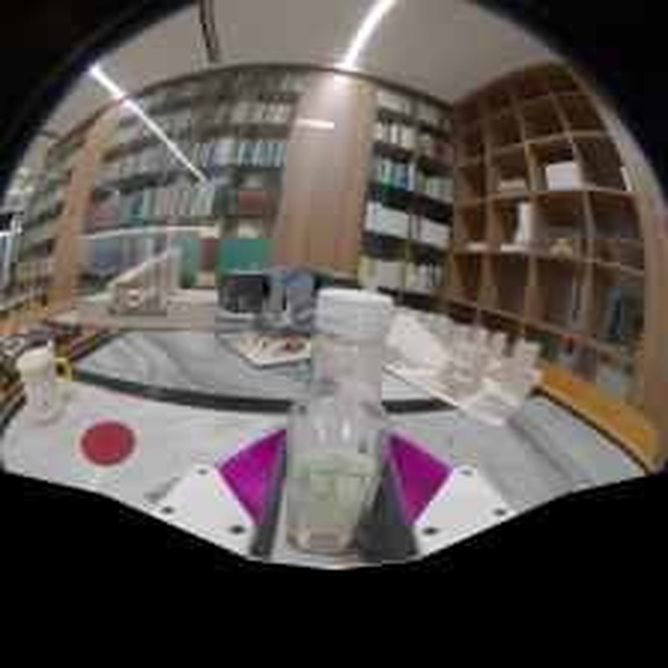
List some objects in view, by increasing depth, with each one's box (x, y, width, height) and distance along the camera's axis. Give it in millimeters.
1. white architectural model: [218, 331, 95, 36], 615 mm
2. white architectural model: [388, 310, 155, 113], 637 mm
3. white architectural model: [78, 248, 140, 83], 654 mm

